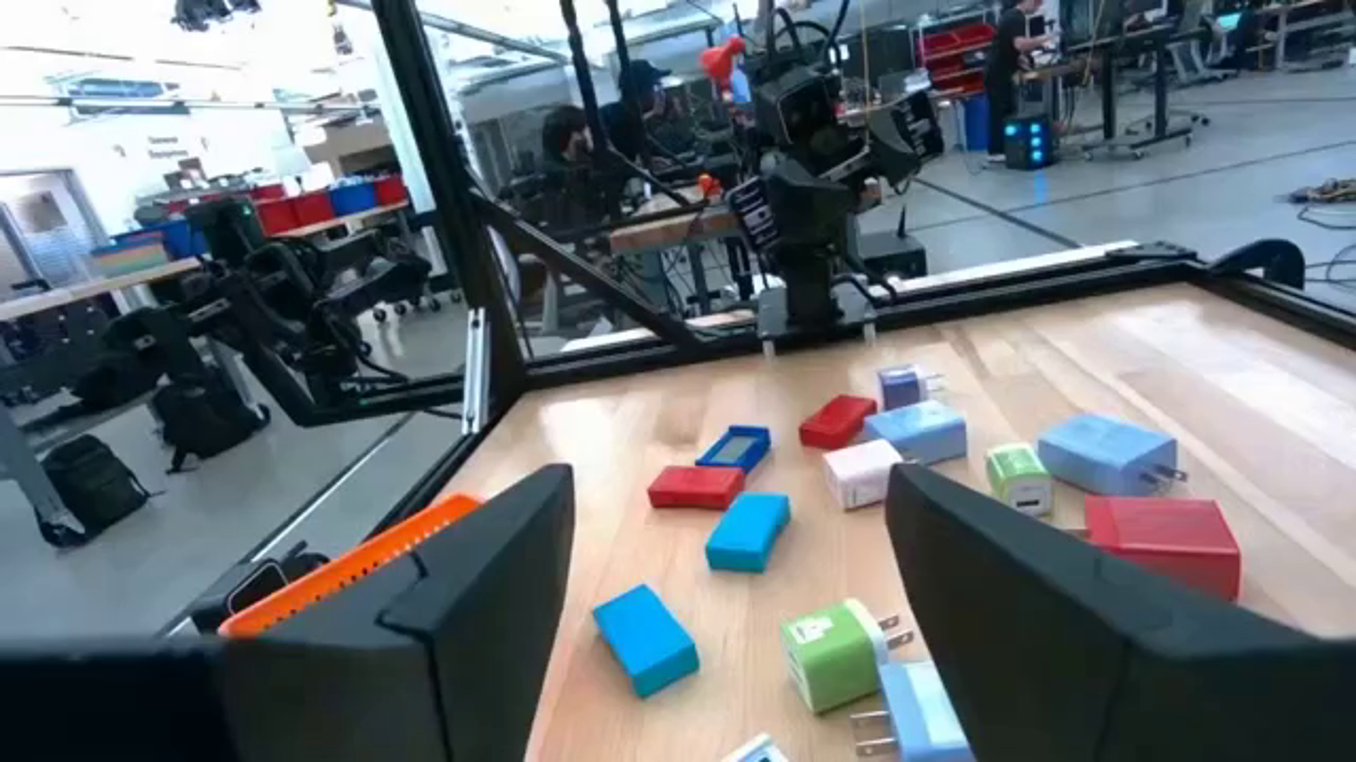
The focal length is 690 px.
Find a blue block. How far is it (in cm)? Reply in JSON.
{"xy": [645, 633], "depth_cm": 35.0}
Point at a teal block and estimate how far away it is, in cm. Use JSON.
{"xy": [746, 528], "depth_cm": 42.0}
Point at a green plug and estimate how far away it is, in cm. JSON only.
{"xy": [835, 650], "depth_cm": 29.2}
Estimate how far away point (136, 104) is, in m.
4.597
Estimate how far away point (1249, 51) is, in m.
5.687
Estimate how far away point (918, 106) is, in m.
0.550
